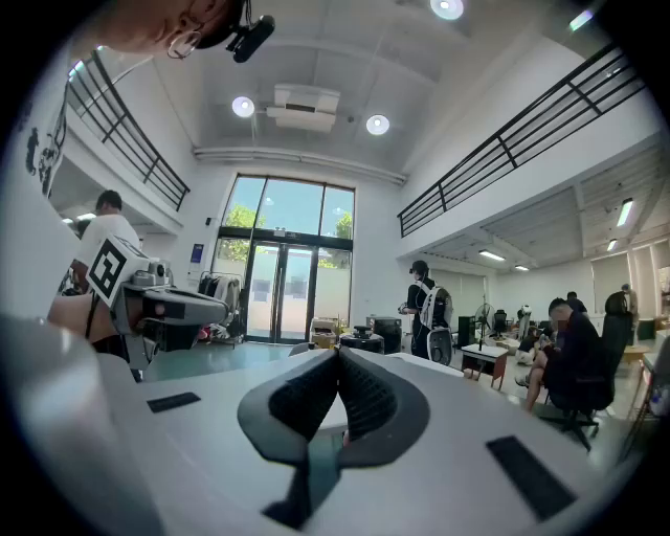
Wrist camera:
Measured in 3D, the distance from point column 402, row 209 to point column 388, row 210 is 1.7 feet.
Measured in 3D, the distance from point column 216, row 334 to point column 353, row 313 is 12.3 feet.
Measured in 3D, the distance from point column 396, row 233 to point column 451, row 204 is 7.2 feet.
